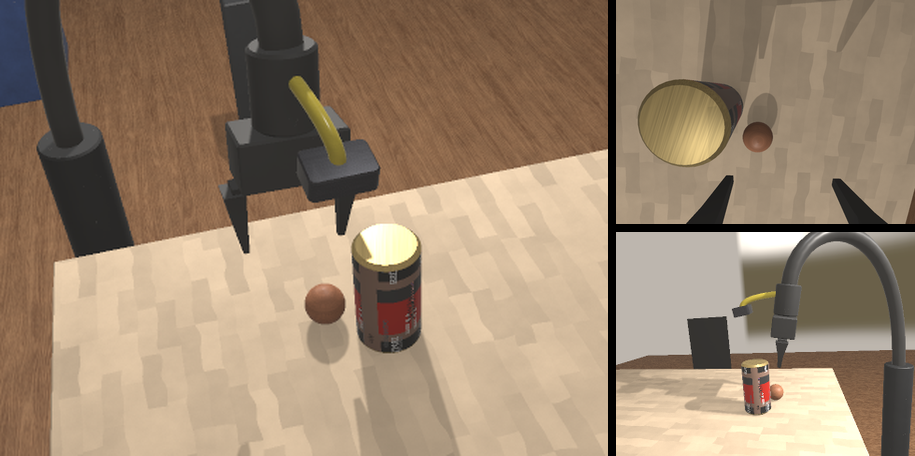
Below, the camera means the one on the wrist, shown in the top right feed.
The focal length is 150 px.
Input: Depth to the spot at pixel column 664, row 199, please. (Unit: cm) Return JSON.
Output: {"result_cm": 24.6}
Input: depth of the spot at pixel column 756, row 176
(Unit: cm) Return JSON.
Output: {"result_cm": 25.0}
Input: What is the depth value of the ball seen at column 757, row 136 (cm)? Return JSON.
Output: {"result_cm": 19.6}
